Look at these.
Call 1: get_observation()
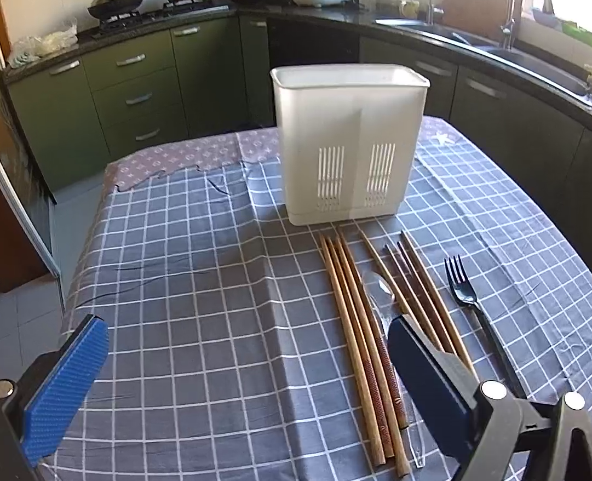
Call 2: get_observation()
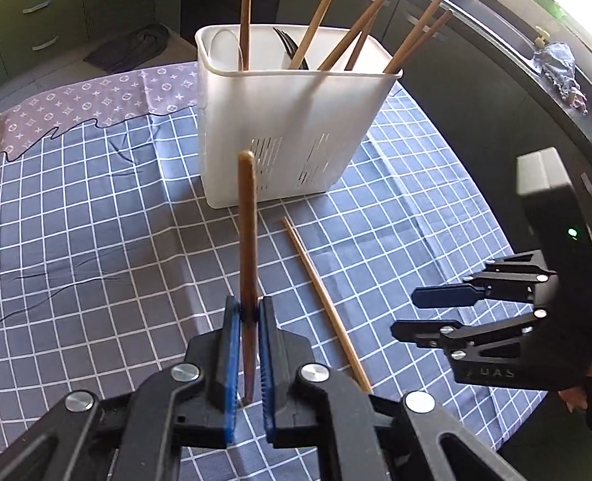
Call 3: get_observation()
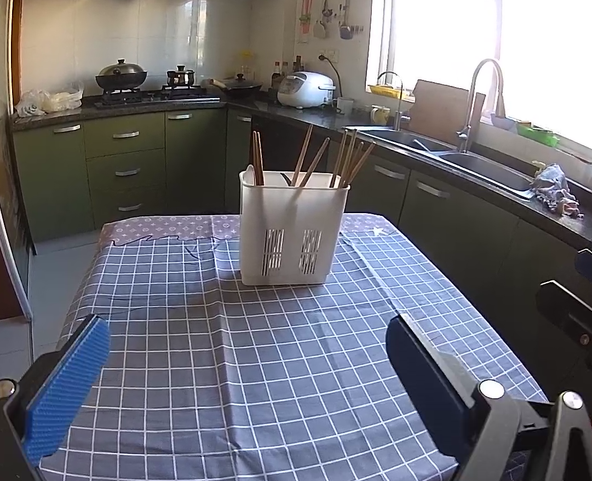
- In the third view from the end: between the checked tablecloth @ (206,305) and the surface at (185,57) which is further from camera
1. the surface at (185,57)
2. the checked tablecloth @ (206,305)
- 1. the surface at (185,57)
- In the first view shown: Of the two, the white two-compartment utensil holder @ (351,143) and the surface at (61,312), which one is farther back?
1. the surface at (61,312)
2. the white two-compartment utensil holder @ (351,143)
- 1. the surface at (61,312)
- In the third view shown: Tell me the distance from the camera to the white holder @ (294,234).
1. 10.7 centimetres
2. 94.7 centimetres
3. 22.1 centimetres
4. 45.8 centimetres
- 4. 45.8 centimetres
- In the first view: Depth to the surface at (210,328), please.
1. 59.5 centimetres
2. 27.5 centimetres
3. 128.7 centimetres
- 2. 27.5 centimetres
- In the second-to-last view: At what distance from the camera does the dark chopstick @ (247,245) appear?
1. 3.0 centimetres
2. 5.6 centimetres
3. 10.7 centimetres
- 3. 10.7 centimetres
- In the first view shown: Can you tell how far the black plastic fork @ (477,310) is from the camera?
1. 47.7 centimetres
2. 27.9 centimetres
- 2. 27.9 centimetres
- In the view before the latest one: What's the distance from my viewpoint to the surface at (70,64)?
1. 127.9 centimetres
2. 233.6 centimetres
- 1. 127.9 centimetres
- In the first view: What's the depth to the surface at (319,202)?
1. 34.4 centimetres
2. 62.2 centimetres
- 1. 34.4 centimetres
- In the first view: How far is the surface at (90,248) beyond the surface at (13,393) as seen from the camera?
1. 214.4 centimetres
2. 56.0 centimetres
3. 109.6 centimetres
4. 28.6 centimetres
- 4. 28.6 centimetres
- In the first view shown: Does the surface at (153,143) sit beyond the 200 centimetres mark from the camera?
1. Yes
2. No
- 2. No
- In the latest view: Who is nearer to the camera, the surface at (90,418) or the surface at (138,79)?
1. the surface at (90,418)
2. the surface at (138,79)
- 1. the surface at (90,418)
